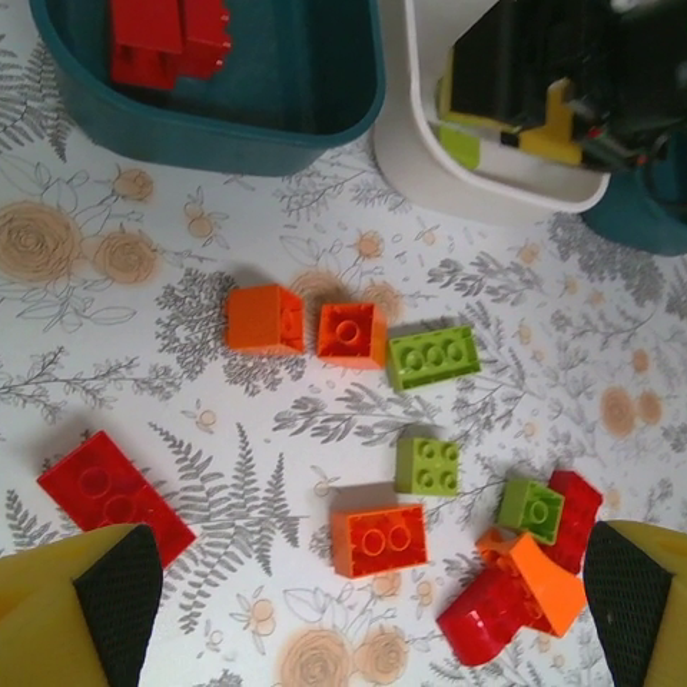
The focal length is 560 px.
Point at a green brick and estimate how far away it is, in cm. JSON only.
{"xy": [533, 507], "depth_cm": 34.5}
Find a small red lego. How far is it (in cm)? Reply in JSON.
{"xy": [208, 43], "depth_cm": 28.6}
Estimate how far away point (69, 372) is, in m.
0.256
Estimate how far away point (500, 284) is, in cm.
39.8
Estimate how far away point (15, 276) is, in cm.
25.3
